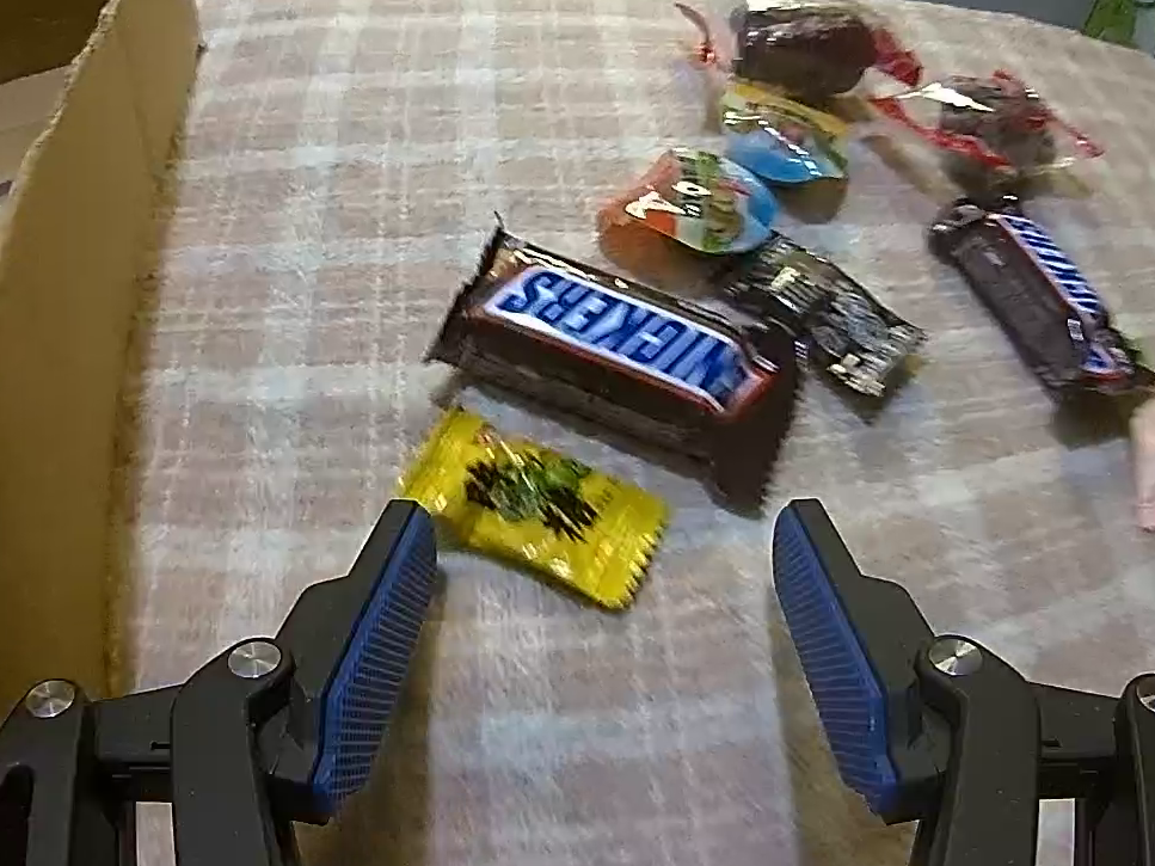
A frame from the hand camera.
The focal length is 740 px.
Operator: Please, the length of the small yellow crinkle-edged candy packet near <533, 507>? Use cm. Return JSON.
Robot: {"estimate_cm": 4.7}
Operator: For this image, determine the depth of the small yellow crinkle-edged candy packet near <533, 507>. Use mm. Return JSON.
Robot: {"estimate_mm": 132}
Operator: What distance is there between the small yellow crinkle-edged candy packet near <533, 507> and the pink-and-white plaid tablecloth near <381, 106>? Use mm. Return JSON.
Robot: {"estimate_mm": 140}
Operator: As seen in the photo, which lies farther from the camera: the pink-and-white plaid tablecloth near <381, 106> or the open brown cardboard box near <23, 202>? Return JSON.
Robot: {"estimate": "pink-and-white plaid tablecloth"}
